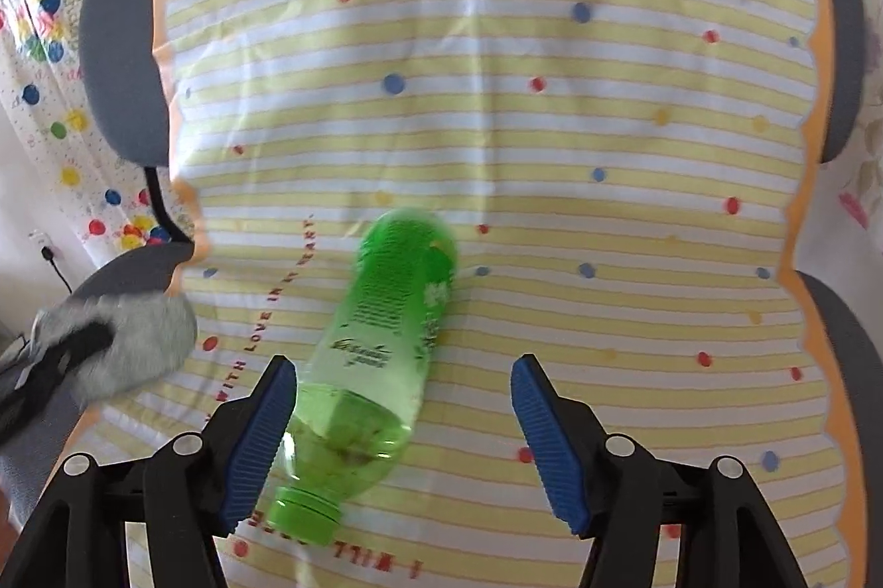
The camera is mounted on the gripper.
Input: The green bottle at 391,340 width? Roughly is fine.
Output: 6 cm.
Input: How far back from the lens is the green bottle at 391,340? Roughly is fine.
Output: 20 cm.
